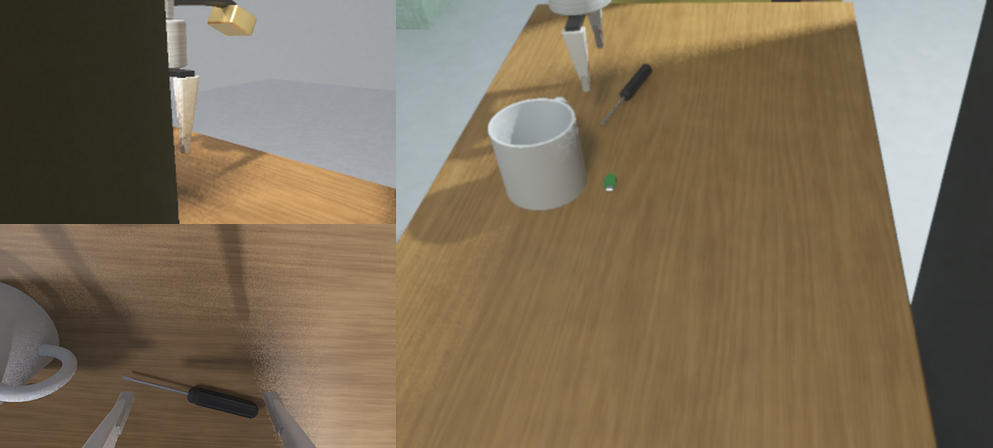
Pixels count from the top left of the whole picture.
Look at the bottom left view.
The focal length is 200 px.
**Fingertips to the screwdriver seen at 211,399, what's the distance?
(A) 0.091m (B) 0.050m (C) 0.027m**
B

